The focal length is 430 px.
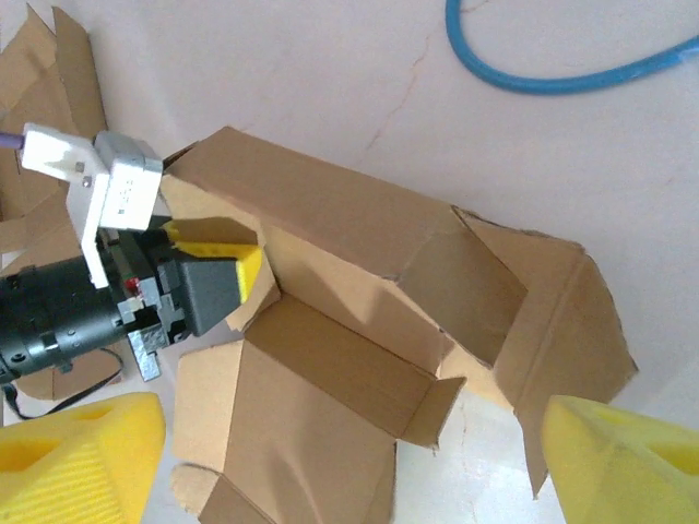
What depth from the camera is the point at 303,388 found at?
312 millimetres

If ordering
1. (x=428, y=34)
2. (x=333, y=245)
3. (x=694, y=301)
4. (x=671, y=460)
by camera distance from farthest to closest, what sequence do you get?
(x=428, y=34) > (x=694, y=301) > (x=333, y=245) > (x=671, y=460)

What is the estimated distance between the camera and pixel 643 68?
22.9 centimetres

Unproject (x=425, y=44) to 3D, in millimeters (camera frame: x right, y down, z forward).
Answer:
(54, -151, 295)

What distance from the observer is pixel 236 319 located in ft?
1.098

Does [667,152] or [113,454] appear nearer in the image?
[113,454]

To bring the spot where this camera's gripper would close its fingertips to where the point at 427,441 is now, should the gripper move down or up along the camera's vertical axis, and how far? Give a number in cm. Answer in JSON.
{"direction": "down", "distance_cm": 6.7}

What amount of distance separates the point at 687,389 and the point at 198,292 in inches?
10.90

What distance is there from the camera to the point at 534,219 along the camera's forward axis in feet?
0.861

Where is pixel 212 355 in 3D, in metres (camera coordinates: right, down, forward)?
(-0.107, 0.074, 0.340)

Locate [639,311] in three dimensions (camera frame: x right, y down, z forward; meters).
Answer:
(0.162, 0.028, 0.236)

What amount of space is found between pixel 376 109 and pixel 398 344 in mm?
170

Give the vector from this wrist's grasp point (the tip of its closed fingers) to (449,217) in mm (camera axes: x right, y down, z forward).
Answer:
(39, -51, 76)

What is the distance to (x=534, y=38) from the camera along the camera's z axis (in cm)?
26.1

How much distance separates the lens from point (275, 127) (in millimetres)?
360

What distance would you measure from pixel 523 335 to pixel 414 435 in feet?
0.390

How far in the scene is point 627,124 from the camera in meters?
0.238

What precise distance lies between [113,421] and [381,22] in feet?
1.042

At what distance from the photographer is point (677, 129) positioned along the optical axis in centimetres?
22.7

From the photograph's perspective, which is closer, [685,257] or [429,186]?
[685,257]

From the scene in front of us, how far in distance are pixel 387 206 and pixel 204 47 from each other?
32.4 cm

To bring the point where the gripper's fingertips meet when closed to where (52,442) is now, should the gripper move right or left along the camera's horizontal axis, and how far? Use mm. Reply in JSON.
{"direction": "left", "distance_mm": 50}

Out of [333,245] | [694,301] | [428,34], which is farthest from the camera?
[428,34]

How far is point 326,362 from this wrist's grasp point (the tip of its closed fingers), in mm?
221

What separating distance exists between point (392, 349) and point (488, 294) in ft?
0.442

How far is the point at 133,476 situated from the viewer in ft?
0.273
